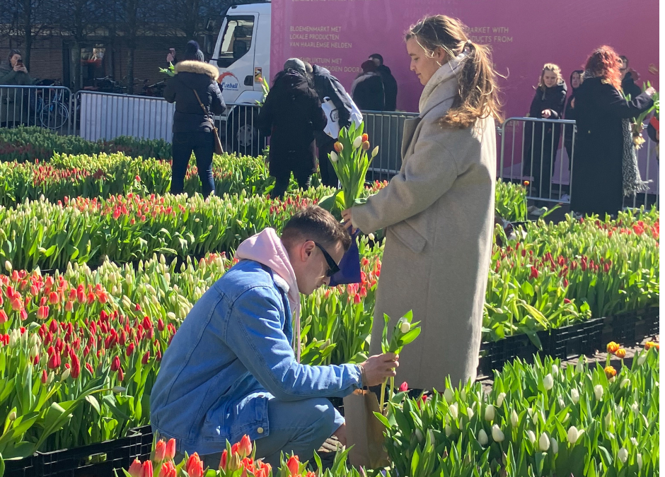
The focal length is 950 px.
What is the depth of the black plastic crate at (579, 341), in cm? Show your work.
Edge pixels: (549, 344), (602, 335)
Real size ≈ 28.3 cm
Size in pixels = √((602 - 549)² + (344 - 335)²) = 54 px
Distance from the camera = focal length × real size / size in pixels = 950 × 28.3 / 54 = 497.9 cm
